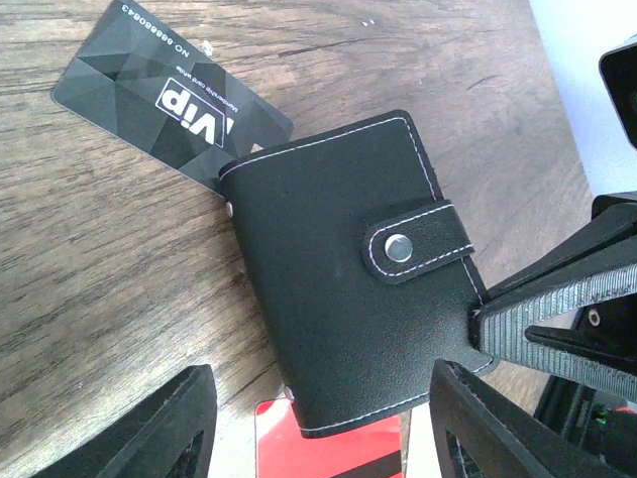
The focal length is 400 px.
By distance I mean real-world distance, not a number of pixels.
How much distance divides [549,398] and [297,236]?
1.015ft

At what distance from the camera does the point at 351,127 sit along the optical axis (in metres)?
0.152

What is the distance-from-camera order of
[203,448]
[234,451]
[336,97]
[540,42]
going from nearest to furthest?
[203,448], [234,451], [336,97], [540,42]

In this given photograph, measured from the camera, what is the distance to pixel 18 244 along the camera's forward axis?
0.116m

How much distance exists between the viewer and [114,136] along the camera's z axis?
0.454 ft

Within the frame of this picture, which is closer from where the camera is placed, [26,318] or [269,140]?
[26,318]

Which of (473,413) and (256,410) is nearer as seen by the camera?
(473,413)

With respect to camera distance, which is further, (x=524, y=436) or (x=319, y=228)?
(x=319, y=228)

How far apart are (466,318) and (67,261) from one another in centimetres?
13.3

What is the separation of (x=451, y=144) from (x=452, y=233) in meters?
0.172

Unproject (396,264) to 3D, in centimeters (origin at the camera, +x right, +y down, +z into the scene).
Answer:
(2.7, 0.9, 13.5)

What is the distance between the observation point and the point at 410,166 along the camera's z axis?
0.148 metres

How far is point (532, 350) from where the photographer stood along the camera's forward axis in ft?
0.423

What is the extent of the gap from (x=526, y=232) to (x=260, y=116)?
275mm

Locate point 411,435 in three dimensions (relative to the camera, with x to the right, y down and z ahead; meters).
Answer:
(0.050, 0.106, 0.210)

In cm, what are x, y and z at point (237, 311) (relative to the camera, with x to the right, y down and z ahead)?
(-3.2, 2.9, 15.8)

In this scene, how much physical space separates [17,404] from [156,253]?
5.8 centimetres

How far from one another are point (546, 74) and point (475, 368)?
45.6 cm

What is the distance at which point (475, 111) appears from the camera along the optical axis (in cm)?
32.3

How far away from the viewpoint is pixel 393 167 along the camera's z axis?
14.7 cm

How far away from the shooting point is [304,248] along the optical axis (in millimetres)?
141

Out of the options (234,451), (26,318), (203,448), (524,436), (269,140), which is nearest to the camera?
(524,436)

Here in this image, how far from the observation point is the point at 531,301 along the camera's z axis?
0.125m
